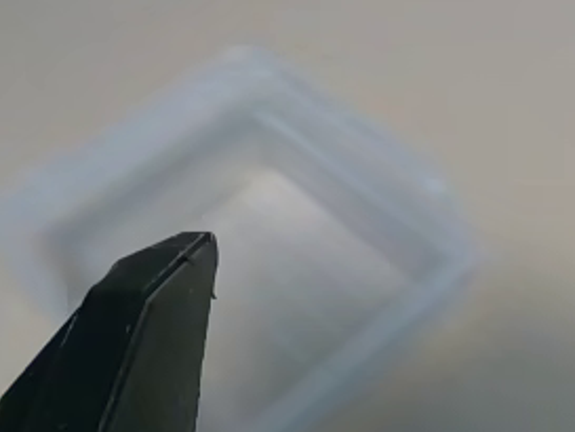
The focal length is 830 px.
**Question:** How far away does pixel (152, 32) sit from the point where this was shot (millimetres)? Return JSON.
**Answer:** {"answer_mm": 387}

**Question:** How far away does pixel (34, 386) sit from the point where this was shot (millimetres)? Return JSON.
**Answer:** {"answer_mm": 90}

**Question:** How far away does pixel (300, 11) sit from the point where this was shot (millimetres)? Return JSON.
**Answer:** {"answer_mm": 372}

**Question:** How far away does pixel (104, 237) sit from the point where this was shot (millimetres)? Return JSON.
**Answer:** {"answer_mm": 303}

